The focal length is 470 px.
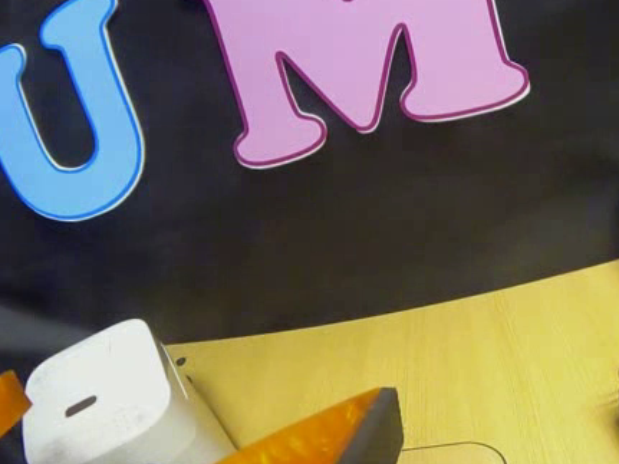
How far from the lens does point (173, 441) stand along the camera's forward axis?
365mm

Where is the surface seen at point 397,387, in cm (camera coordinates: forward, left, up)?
(56.3, -9.9, -22.8)

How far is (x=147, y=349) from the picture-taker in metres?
0.48

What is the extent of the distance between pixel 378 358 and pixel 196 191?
1.158 feet

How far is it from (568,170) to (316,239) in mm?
357

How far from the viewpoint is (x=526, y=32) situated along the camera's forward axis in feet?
1.40

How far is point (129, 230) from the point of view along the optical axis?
2.055ft

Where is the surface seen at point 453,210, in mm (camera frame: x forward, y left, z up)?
(586, -188, 32)

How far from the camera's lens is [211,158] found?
55.2cm

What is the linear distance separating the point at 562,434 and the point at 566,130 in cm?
42.1

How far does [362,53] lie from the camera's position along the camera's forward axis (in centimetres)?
45.7

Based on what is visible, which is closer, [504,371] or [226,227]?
[504,371]

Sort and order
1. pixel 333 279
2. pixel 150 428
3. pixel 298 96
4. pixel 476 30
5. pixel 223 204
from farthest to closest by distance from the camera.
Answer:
pixel 333 279
pixel 223 204
pixel 298 96
pixel 476 30
pixel 150 428

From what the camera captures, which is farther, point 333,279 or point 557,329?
point 333,279

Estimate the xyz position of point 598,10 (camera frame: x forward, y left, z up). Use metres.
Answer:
(0.399, -0.311, 0.297)

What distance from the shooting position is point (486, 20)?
41.8 cm

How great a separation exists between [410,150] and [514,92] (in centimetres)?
14.6

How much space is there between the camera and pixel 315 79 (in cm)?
48.0

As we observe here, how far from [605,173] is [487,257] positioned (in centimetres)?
22.2

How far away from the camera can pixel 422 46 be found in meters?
0.45

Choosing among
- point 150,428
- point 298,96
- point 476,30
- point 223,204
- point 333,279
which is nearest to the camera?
point 150,428

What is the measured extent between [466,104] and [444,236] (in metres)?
0.22
